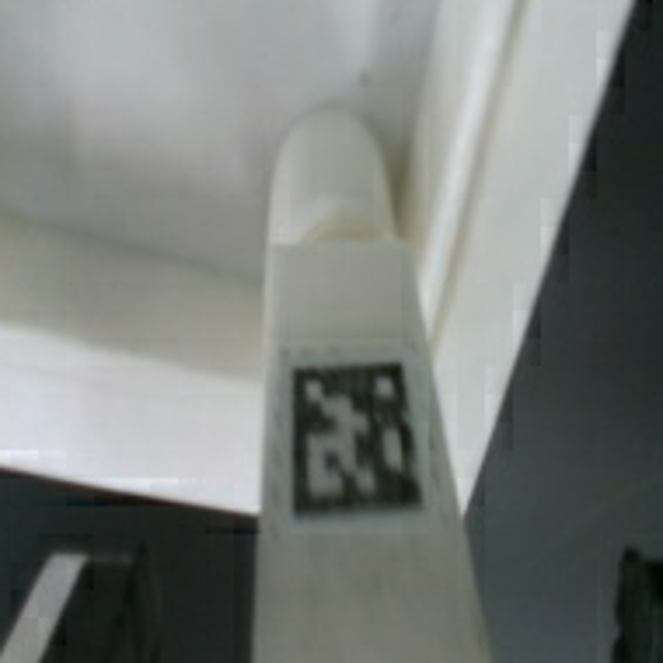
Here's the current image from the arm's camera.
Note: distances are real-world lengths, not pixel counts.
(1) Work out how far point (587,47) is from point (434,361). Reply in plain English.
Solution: Measured point to point, point (587,47) and point (434,361) are 5.4 centimeters apart.
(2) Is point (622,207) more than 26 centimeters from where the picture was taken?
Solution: no
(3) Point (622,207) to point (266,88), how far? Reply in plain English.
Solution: As the crow flies, point (622,207) to point (266,88) is 10.6 centimeters.
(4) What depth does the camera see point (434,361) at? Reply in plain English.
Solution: As far as I can tell, point (434,361) is 14.0 centimeters from the camera.
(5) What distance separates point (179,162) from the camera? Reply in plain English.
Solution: The distance between the lens and point (179,162) is 14.7 centimeters.
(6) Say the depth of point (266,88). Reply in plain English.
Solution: The depth of point (266,88) is 14.1 centimeters.
